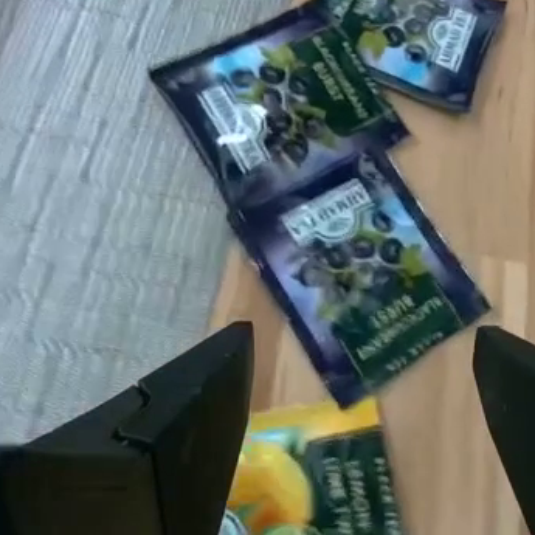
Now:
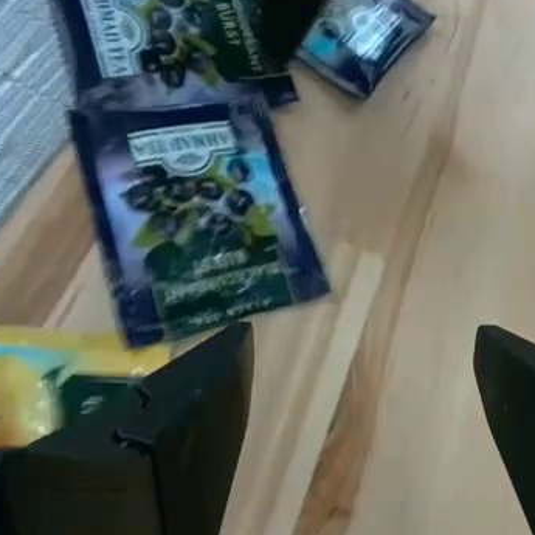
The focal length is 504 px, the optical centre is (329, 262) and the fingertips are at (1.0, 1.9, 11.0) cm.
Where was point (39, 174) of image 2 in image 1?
[220, 277]
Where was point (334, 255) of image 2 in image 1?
[482, 272]
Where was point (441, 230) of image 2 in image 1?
out of view
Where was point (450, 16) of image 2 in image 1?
out of view
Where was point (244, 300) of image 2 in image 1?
[421, 337]
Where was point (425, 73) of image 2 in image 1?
[512, 62]
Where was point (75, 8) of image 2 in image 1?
[199, 114]
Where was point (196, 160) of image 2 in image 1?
[344, 223]
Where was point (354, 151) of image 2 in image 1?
[471, 166]
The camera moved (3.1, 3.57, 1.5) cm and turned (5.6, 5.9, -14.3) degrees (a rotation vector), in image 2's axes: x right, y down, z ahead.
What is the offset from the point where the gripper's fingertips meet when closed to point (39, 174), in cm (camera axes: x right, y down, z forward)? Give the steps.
Same point in image 1: (220, 277)
Lens distortion: small
Without the rotation = (220, 277) rotated by (-5.6, -5.9, 14.3) degrees = (157, 292)
Shift in x = 157 - 39 = 118 px
Pixels from centre = 157 - 329 = -172 px
Depth = (focal length × move right - pixels from centre × move ahead) / shift = (504 × 3.1 - (-172) × 1.5) / 118 = (1562.4 - (-258)) / 118 = 1820.4 / 118 = 15.4 cm
Right of the camera = (x - centre x) × depth / focal length = (39 - 329) × 15.4 / 504 = -8.9 cm
Down from the camera = (y - centre y) × depth / focal length = (174 - 262) × 15.4 / 504 = -2.7 cm
Offset = (right, down, depth) - fingertips = (-8.9, -2.7, 15.4) - (1.0, 1.9, 11.0) = (-9.9, -4.6, 4.4) cm
Is that point where the fingertips would close? no
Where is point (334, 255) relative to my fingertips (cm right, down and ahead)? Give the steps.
Same point in image 1: (482, 272)
Lens distortion: small
Without the rotation = (482, 272) rotated by (-5.6, -5.9, 14.3) degrees = (415, 351)
Shift in y = 351 - 255 = 96 px
Pixels from centre = 351 - 262 = 89 px
Depth = (focal length × move down - pixels from centre × move ahead) / shift = (504 × 3.57 - 89 × 1.5) / 96 = (1799.28 - 133.5) / 96 = 1665.78 / 96 = 17.4 cm
Right of the camera = (x - centre x) × depth / focal length = (334 - 329) × 17.4 / 504 = 0.2 cm
Down from the camera = (y - centre y) × depth / focal length = (255 - 262) × 17.4 / 504 = -0.2 cm
Offset = (right, down, depth) - fingertips = (0.2, -0.2, 17.4) - (1.0, 1.9, 11.0) = (-0.8, -2.1, 6.4) cm
Is that point where the fingertips would close? no
